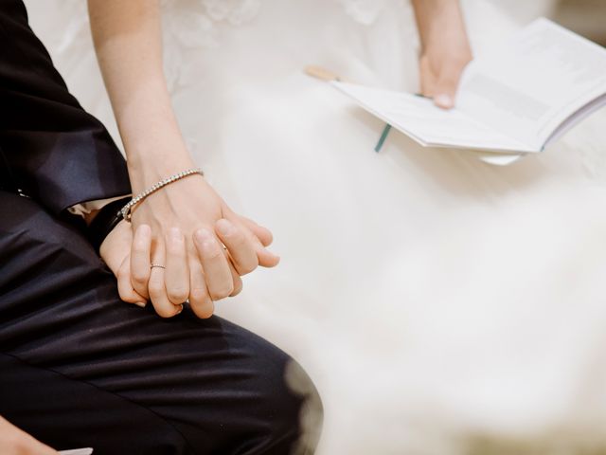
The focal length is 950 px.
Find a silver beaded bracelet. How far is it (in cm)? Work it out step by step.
Position in the image: (154, 189)
Endpoints: (119, 212), (199, 168)
Apparent span = sqrt((199 - 119)**2 + (212 - 168)**2) = 91 px
Real span ~ 6.8 cm
Depth = focal length * real span / apparent span = 950 * 6.8 / 91 = 71.0 cm
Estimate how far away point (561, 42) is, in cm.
90.8
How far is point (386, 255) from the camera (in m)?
0.789
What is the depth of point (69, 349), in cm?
62.9
